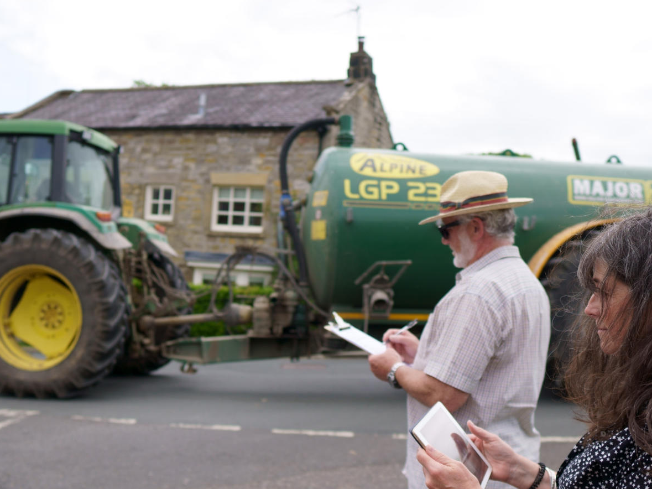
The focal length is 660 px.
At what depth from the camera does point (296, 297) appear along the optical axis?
6.61m

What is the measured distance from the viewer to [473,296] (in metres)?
2.00

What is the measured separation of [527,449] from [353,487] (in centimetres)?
214

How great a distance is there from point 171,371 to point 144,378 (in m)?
0.76

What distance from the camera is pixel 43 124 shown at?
683cm

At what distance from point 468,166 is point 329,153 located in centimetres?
132

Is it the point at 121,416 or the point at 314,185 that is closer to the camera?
the point at 121,416

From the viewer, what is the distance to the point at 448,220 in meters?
2.26

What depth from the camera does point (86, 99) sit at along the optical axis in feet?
68.1

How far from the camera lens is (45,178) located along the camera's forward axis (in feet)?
22.4

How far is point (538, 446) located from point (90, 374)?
4897 mm

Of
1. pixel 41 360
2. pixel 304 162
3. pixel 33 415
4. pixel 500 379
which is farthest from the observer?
pixel 304 162

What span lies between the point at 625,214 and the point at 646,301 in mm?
255

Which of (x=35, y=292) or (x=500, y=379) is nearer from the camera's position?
(x=500, y=379)

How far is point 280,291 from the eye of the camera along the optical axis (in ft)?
21.7

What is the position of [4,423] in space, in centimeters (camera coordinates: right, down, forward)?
(-252, 141, 515)

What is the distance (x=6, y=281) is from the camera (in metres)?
6.40

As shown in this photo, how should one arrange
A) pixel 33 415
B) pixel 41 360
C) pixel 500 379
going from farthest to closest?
pixel 41 360 → pixel 33 415 → pixel 500 379

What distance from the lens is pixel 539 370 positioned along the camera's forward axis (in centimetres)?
207

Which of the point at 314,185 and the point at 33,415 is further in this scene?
the point at 314,185

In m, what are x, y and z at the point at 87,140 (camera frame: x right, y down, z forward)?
(-2.52, -1.09, 7.08)

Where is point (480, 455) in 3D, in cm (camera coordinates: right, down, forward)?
(36, 49, 150)

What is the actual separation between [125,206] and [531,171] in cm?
485
